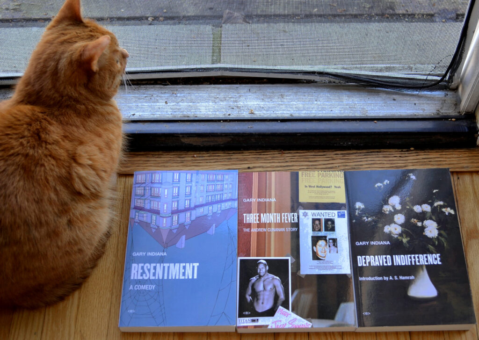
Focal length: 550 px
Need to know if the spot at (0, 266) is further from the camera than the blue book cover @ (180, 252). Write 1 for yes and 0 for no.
0
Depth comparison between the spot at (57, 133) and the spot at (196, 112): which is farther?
the spot at (196, 112)
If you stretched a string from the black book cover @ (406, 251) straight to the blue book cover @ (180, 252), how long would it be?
30.9cm
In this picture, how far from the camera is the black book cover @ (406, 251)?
74.6cm
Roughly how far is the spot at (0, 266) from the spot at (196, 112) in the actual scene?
36.0cm
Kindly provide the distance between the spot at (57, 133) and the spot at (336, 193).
38.6cm
